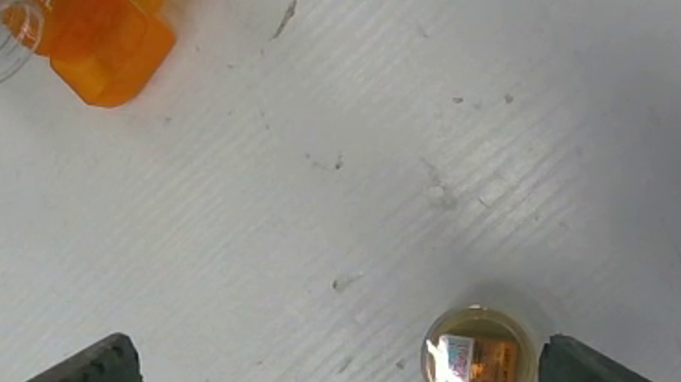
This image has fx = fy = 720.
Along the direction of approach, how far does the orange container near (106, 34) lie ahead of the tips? about 0.15 m
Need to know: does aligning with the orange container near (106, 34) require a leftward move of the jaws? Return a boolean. true
